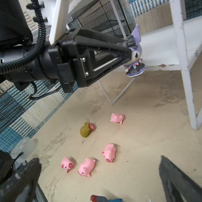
- The gripper needs to line up with the olive-headed doll at pixel (86, 132); what side-to-side move does that take?
Options: 4.5cm right | 4.5cm left
- 4.5cm left
- What is the depth gap between the gripper fingertips and the olive-headed doll at pixel (86, 132), along the approach direction only?
Options: 57.8cm | 5.8cm | 12.4cm | 26.8cm
- 26.8cm
